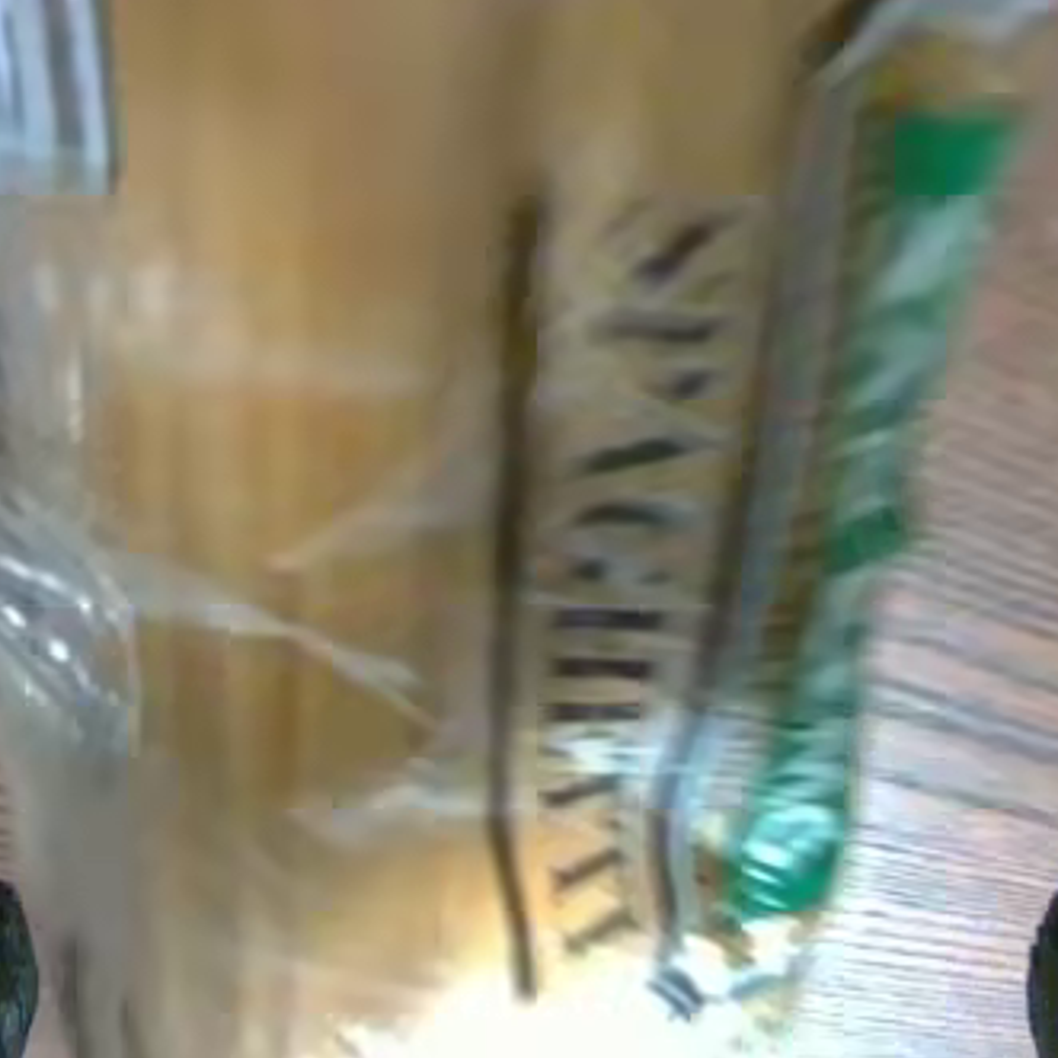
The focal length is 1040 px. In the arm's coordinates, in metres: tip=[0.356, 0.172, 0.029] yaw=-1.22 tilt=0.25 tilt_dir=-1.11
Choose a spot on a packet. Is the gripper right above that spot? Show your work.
Packet: at (471, 538)
Going straight down, the gripper lands at: (457, 737)
Offset right in the picture ~ 0.002 m
Offset up in the picture ~ 0.029 m
Picture right, in the arm's axes = (cos(yaw), sin(yaw)) = (cos(-1.22), sin(-1.22)) = (0.344, -0.939)
Picture up, in the arm's axes = (-sin(yaw), cos(yaw)) = (0.939, 0.344)
Move = offset right * picture right + offset up * picture up = 0.002 * (0.344, -0.939) + 0.029 * (0.939, 0.344) = (0.028, 0.008) m
New position = tip + move = (0.356, 0.172) + (0.028, 0.008) = (0.384, 0.180) m
Length of the move = sqrt(0.028**2 + 0.008**2) = 0.029 m
Lined up (within 0.02 m)? 0.029 >= 0.02, so no
